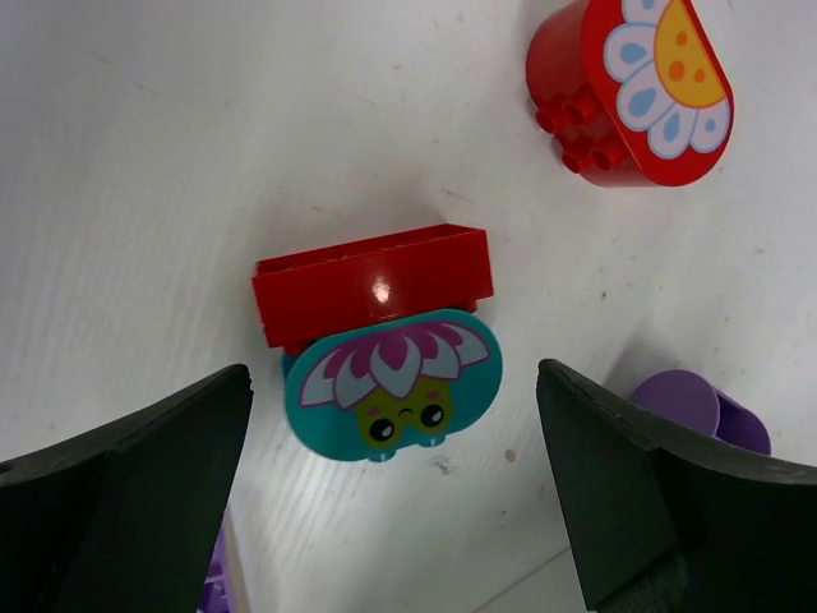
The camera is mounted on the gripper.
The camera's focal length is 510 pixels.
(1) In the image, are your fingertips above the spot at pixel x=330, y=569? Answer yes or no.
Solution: yes
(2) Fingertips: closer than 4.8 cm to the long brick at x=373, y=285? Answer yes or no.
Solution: yes
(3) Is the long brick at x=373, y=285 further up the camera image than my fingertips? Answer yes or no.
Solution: yes
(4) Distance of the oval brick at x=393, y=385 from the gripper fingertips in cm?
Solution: about 0.9 cm
